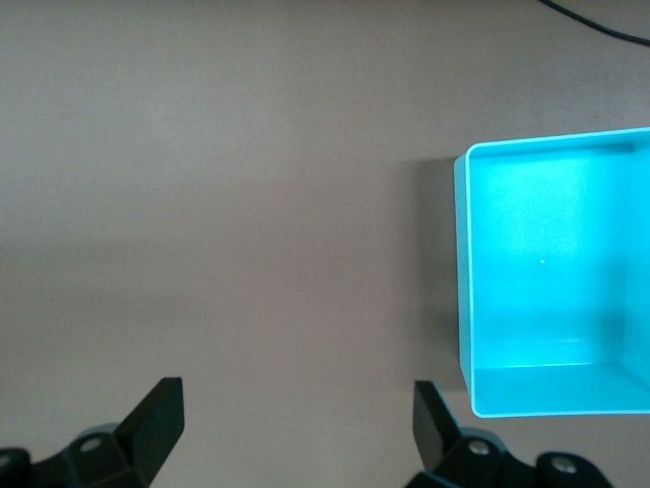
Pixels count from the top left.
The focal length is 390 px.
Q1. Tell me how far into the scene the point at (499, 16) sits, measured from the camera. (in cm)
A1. roughly 48.0 cm

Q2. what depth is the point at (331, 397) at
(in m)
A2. roughly 0.591 m

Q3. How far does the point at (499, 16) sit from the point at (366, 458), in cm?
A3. roughly 64.2 cm

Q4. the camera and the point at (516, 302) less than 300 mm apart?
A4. no

